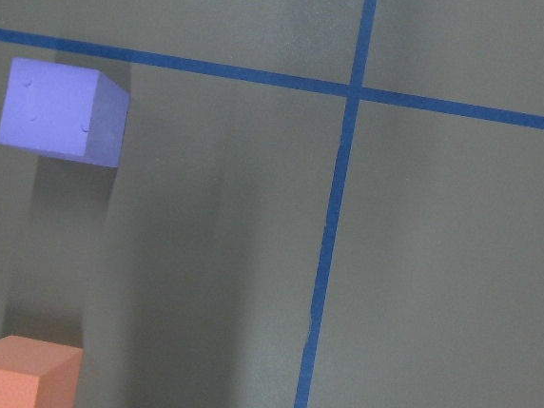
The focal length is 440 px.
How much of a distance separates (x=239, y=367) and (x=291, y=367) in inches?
1.65

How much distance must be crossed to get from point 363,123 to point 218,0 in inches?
6.14

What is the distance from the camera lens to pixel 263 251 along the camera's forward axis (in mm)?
354

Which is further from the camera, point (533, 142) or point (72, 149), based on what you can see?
point (533, 142)

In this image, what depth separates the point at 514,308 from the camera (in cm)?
34.8

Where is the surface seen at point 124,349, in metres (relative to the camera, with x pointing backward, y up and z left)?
(-0.354, -0.117, 0.119)

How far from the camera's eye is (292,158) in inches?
14.02

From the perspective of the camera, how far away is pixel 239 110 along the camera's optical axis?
0.36 metres

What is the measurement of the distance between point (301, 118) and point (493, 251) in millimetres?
188

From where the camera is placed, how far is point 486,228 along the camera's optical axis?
0.35 meters

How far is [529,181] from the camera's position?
1.153 feet

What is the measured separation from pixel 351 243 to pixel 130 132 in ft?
0.66

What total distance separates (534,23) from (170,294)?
36.9 cm

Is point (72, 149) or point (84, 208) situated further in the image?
point (84, 208)

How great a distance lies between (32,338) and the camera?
35.5 centimetres

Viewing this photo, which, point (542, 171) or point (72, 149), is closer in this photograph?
point (72, 149)

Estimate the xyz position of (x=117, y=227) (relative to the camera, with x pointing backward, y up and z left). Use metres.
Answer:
(-0.357, -0.019, 0.125)

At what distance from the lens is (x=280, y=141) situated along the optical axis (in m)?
0.36

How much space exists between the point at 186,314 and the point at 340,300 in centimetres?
12.4

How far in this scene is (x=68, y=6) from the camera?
1.195 ft

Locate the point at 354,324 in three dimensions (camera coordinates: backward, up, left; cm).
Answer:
(-35.1, -9.7, -6.6)
